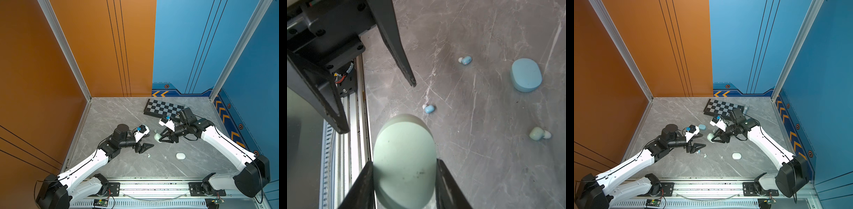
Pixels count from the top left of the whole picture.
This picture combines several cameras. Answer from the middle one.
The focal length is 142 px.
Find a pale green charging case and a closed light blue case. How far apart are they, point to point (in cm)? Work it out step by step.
Pale green charging case: at (405, 156), depth ≈ 8.5 cm
Closed light blue case: at (526, 78), depth ≈ 25.4 cm
Difference in the image plane ≈ 22.4 cm
Depth difference = 25.4 - 8.5 = 16.9 cm
Straight-line distance = √(difference in the image plane² + depth difference²) = √(22.4² + 16.9²) = 28.1 cm
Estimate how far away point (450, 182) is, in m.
0.071
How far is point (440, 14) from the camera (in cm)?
42.7
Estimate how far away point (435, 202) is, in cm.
25.2
